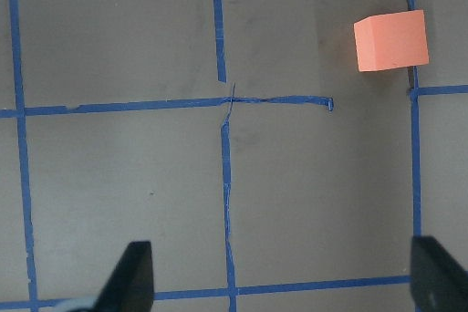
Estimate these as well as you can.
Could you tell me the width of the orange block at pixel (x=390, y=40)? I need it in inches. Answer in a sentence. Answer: Side to side, the width of the orange block at pixel (x=390, y=40) is about 3.1 inches.
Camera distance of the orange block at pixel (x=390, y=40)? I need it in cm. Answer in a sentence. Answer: The orange block at pixel (x=390, y=40) is at a depth of 46.1 centimeters.
